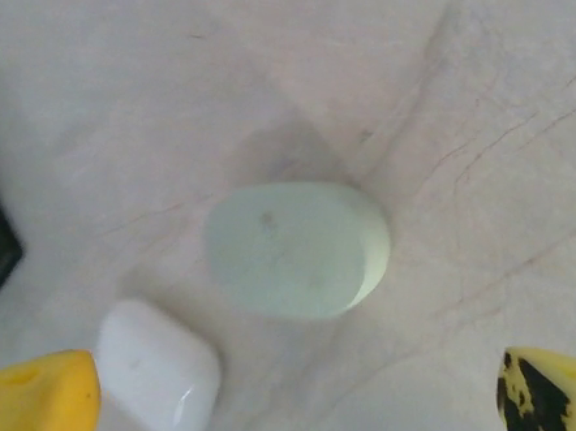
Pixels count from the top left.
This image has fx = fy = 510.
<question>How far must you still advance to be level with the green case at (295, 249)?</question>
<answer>About 57 mm, forward only.</answer>
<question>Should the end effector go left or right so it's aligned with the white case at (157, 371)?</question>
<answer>Easy: left.</answer>
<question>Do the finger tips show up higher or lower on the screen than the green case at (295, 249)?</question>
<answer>The finger tips are lower in the camera image.</answer>
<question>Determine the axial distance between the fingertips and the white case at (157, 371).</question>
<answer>73 mm in the pointing direction.</answer>
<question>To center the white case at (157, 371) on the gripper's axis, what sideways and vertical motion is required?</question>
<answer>You'd move 51 mm left and 76 mm down.</answer>
